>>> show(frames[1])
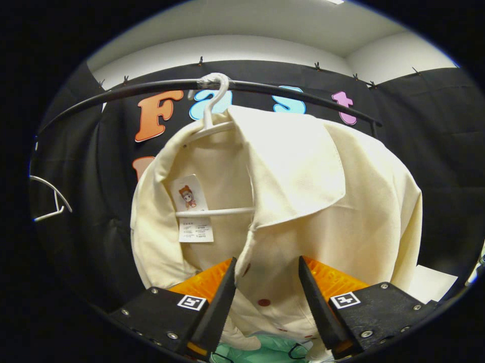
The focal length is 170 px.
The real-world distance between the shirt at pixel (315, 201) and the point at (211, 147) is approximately 0.132 meters.
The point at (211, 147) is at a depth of 0.181 meters.
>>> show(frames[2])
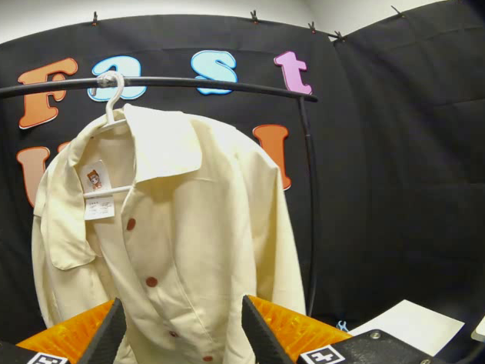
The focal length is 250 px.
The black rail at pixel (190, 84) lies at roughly 0.393 meters from the camera.
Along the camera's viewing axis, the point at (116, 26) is 0.834 meters out.
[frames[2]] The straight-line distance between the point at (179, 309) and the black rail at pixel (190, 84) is 0.406 meters.
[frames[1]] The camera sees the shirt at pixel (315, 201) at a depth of 0.100 meters.
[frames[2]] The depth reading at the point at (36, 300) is 0.660 meters.
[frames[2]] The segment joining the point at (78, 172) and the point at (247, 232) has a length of 0.269 meters.
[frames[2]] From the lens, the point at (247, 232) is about 0.260 meters away.
